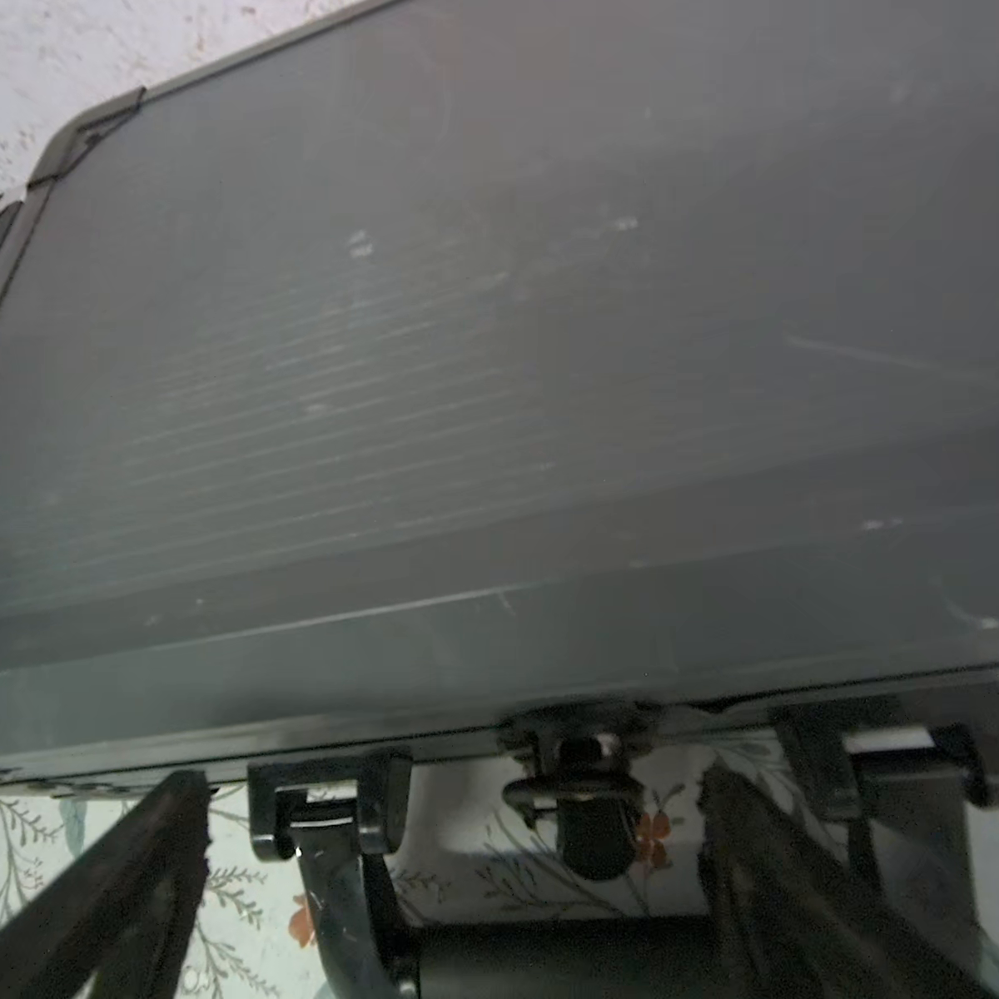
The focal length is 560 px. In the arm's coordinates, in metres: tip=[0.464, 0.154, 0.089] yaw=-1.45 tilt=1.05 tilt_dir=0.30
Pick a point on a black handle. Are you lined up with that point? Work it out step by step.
Black handle: at (528, 960)
Going straight down, the gripper lands at: (532, 832)
Offset right in the image ≈ 0.001 m
Offset up in the image ≈ -0.024 m
Image right, in the arm's axes = (cos(yaw), sin(yaw)) = (cos(-1.45), sin(-1.45)) = (0.121, -0.993)
Image up, in the arm's axes = (-sin(yaw), cos(yaw)) = (0.993, 0.121)
Move = offset right × image right + offset up × image up = 0.001 × (0.121, -0.993) + (-0.024) × (0.993, 0.121) = (-0.024, -0.004) m
Goal = tip + move = (0.464, 0.154) + (-0.024, -0.004) = (0.440, 0.150) m
Length of the move = √((-0.024)² + (-0.004)²) = 0.024 m
Lined up (within 0.02 m)? 0.024 ≥ 0.02, so no
